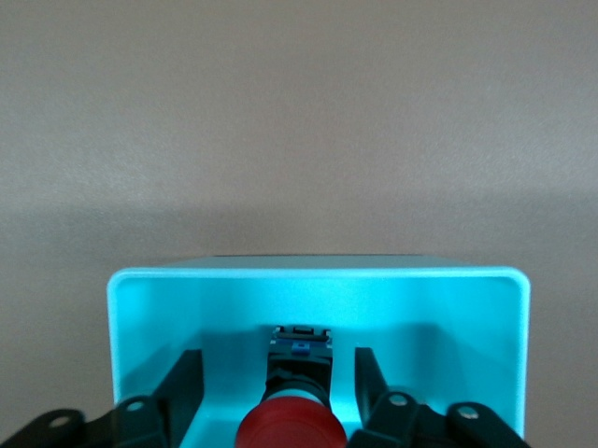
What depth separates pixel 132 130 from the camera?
0.189 metres

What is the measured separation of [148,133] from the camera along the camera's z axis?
189 millimetres

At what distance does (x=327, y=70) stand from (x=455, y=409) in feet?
0.519

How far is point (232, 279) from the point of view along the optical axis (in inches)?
7.57

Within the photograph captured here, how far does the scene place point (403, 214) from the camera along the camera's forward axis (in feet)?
0.617

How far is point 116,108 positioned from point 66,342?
0.131m

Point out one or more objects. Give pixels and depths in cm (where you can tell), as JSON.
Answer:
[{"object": "cyan bin", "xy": [318, 280]}, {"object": "red button", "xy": [291, 425], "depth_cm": 11.6}]

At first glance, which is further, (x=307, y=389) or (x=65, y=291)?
(x=65, y=291)

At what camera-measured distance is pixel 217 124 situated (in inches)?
7.39

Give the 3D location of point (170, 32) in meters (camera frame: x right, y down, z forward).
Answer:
(-0.068, -0.101, 0.185)

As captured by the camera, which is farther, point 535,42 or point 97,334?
point 97,334

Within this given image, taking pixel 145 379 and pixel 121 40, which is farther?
pixel 121 40

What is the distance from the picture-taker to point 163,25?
7.27 inches

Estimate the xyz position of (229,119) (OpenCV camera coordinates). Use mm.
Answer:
(-38, -56, 187)

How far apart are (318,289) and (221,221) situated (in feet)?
0.204

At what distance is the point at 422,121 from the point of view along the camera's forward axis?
0.184m

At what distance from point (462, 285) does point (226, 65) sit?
0.156 metres

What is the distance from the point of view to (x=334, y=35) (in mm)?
182
